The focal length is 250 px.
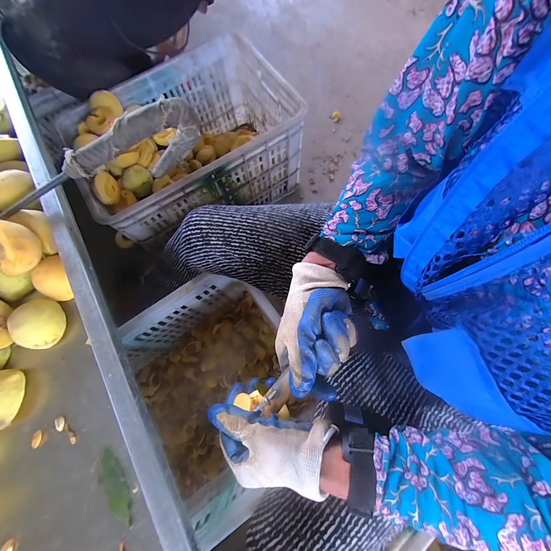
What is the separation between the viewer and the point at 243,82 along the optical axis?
78.3 centimetres

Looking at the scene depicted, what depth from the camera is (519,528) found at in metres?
0.171

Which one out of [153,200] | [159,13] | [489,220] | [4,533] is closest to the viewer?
[489,220]

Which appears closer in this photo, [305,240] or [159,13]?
[305,240]

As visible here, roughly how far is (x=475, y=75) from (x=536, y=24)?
34 millimetres

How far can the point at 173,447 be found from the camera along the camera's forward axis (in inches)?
23.79

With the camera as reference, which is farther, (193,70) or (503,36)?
(193,70)

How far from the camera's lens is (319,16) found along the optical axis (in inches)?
43.31

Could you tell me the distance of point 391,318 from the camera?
35.2 centimetres

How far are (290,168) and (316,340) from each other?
59.3 cm

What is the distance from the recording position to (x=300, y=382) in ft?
0.819

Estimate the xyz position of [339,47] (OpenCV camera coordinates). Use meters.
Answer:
(0.266, -0.943, 1.045)

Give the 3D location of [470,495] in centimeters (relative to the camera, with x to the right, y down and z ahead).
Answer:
(14.5, 16.3, 18.8)

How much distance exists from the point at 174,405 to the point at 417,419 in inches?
22.04

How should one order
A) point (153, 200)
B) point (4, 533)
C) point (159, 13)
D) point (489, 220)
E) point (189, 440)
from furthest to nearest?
point (159, 13)
point (189, 440)
point (153, 200)
point (4, 533)
point (489, 220)

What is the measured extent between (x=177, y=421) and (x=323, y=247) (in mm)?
597

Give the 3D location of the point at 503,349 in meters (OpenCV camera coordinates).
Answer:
(0.159, 0.052, 0.177)

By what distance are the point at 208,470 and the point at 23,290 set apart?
0.541 metres

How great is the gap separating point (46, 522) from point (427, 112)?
22.16 inches

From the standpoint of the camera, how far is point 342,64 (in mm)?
1021

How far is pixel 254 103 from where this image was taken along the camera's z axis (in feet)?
2.556

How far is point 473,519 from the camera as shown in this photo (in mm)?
185
